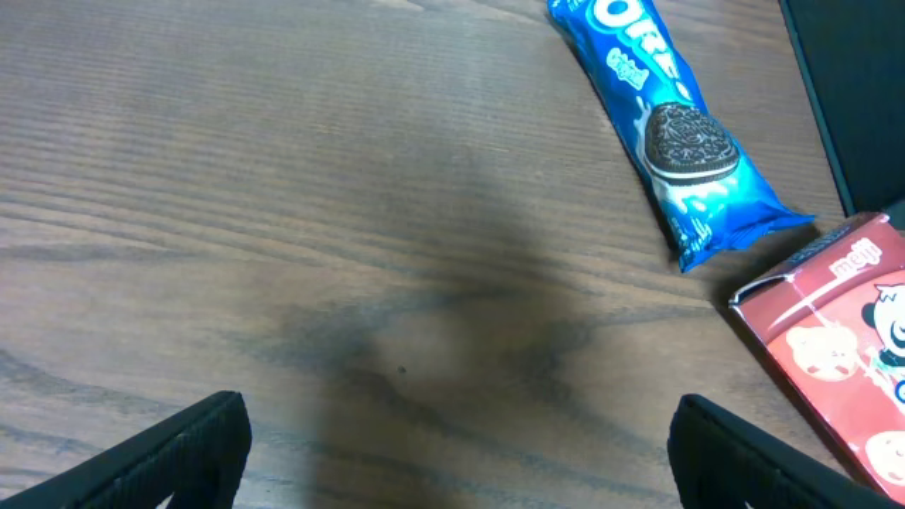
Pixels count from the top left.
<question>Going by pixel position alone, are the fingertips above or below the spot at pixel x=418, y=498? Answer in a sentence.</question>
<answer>In the image, the fingertips are above the spot at pixel x=418, y=498.</answer>
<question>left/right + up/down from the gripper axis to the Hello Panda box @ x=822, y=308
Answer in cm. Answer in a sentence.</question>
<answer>Shift 14.2 centimetres to the right and 2.4 centimetres down.</answer>
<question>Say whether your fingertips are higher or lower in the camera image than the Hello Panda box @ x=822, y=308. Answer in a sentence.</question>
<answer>In the camera image, the fingertips appear lower than the Hello Panda box @ x=822, y=308.</answer>
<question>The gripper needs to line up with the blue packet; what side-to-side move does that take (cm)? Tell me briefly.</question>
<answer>Just about 11.6 centimetres to the right.</answer>
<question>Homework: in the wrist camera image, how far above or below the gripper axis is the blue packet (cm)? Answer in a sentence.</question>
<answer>The blue packet is 0.5 centimetres up.</answer>
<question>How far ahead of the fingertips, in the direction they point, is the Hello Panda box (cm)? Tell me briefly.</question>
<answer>Still 7.8 centimetres.</answer>
